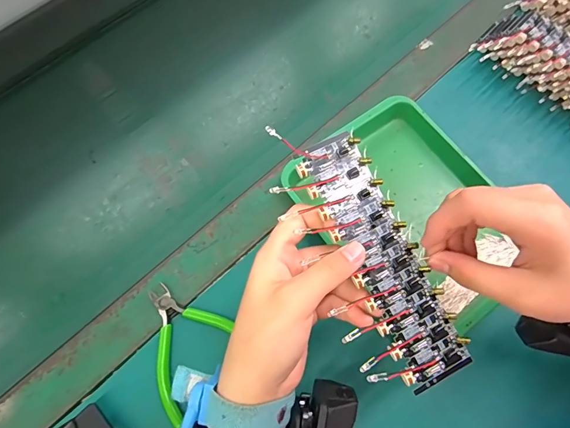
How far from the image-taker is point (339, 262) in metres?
0.22

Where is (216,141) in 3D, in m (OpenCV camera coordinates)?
(-0.076, -0.081, 0.433)

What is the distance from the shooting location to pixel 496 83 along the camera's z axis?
1.377 ft

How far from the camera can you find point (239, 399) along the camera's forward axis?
0.21 metres

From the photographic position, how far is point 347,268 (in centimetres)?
22.1

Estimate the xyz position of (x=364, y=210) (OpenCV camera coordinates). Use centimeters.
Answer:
(5.1, -0.2, 24.6)

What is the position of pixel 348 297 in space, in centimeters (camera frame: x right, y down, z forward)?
(4.2, 5.4, 25.0)

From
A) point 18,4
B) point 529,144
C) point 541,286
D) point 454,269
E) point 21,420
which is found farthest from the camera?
point 18,4

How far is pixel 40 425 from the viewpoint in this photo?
13.20 inches

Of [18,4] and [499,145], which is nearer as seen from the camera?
[499,145]

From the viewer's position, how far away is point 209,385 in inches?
8.72

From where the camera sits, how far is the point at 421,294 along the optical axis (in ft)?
0.77

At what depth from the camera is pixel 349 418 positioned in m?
0.25

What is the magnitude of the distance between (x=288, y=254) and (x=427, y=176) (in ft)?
0.71

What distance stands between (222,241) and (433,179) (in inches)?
8.68

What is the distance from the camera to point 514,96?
1.353 feet

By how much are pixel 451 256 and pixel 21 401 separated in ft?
1.21

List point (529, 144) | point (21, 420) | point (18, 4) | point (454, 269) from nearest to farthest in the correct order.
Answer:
1. point (454, 269)
2. point (21, 420)
3. point (529, 144)
4. point (18, 4)

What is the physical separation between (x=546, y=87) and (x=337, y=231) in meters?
0.32

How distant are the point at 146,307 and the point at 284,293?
7.96 inches

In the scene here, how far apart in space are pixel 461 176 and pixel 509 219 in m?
0.20

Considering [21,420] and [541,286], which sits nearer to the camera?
[541,286]
